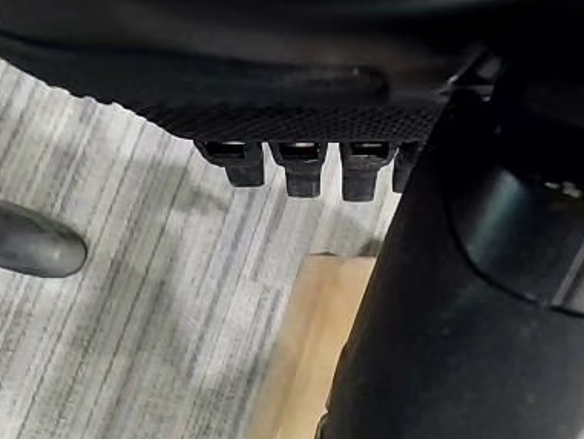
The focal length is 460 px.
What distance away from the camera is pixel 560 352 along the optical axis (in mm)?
62

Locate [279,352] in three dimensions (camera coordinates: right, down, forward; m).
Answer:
(-0.015, 0.180, 0.635)

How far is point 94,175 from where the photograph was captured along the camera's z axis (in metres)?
0.56

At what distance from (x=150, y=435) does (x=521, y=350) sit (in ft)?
1.99

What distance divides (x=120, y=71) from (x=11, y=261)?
20.94 inches

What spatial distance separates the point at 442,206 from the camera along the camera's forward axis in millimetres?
63

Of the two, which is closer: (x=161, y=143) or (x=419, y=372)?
(x=419, y=372)

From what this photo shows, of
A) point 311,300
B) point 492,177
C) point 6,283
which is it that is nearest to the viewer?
point 492,177

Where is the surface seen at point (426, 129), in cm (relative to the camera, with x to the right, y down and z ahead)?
(2.7, -1.8, 9.1)

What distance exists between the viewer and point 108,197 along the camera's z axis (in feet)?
1.86

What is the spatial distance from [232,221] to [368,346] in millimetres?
556

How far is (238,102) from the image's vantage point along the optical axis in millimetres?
73

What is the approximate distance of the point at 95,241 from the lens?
56.3 centimetres

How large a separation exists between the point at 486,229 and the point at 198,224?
0.57 m

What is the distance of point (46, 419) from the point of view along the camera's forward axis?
0.55m

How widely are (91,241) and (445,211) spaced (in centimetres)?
55.8

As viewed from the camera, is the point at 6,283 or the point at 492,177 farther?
the point at 6,283

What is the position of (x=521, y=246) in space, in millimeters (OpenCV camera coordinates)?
(30, 4, 57)

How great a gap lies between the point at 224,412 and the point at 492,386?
23.92 inches

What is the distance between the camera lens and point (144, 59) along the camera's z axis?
0.06 metres

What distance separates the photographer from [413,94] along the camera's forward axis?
66 mm

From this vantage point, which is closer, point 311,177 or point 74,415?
point 311,177

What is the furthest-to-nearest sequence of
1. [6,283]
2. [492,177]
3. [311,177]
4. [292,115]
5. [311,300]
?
[311,300]
[6,283]
[311,177]
[292,115]
[492,177]
